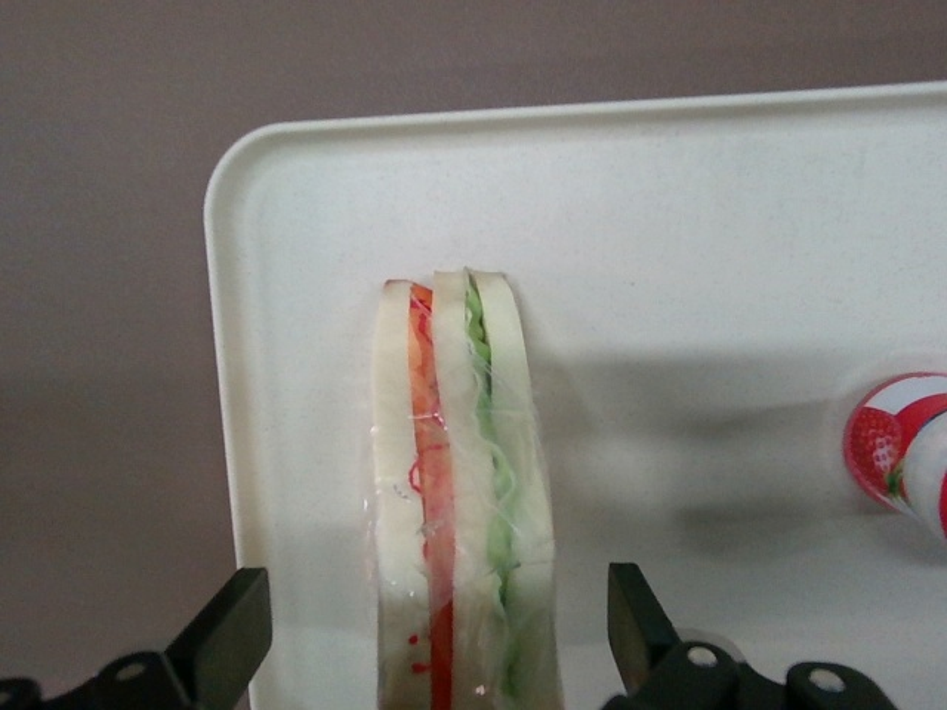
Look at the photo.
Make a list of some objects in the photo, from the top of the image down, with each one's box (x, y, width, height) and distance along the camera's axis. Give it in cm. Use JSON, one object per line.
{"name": "white plastic tray", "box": [206, 84, 741, 626], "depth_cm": 20.2}
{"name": "wrapped sandwich", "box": [373, 271, 189, 439], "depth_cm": 13.6}
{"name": "red white strawberry container", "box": [843, 373, 104, 165], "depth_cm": 17.3}

